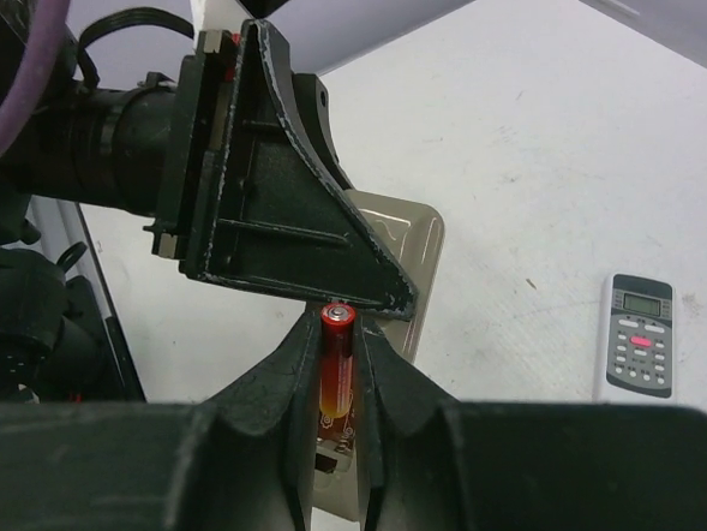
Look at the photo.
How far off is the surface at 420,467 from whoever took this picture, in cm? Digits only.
4.5

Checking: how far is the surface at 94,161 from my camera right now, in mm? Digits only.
201

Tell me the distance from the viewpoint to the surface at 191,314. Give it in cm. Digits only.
45.3

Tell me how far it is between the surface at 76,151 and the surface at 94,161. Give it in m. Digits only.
0.010

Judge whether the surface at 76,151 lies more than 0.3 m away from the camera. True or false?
False.

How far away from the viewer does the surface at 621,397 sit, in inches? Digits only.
13.8

